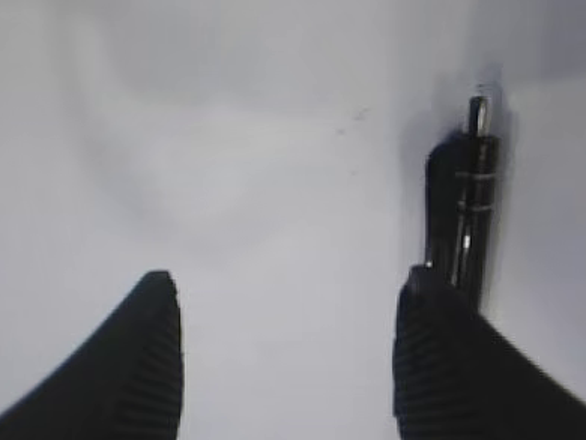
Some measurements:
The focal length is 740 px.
Is point (92,98) in excess of 0.4 metres from the lens? -> no
Need depth of point (349,149) from the camera. Use m. -> Roughly 0.185 metres.
For the log: distance between point (54,413) and point (138,69)? Use m. -> I get 0.134 metres.
Point (54,413) vs point (475,195), which is nearer the lens? -> That would be point (54,413).
